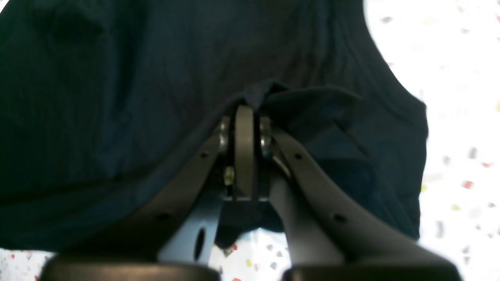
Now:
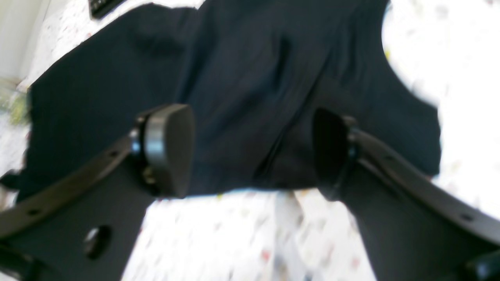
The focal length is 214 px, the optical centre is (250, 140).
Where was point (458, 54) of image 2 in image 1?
[442, 50]
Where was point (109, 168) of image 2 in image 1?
on the gripper
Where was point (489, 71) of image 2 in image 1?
[472, 73]
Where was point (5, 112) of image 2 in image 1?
out of view
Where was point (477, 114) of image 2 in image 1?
[454, 125]
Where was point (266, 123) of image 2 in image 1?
hidden
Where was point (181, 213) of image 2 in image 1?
hidden
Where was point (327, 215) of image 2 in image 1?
hidden
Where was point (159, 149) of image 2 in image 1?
moved
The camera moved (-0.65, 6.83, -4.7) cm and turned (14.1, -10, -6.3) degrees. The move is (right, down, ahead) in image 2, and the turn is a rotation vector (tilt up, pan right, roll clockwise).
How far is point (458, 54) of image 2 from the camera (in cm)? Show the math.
Match in image 1: (442, 50)
Lens distortion: small
Without the rotation = (442, 50) rotated by (-14.1, 10, 6.3) degrees = (513, 122)
Shift in y = 122 - 54 = 68 px
Pixels from centre = 122 - 140 = -18 px
Depth = (focal length * move down - pixels from centre * move ahead) / shift = (214 * 6.83 - (-18) * (-4.7)) / 68 = (1461.62 - 84.6) / 68 = 1377.02 / 68 = 20.3 cm
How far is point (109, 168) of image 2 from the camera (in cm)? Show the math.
Match in image 1: it moves with the camera, so can't triangulate
Depth ≈ 6.8 cm
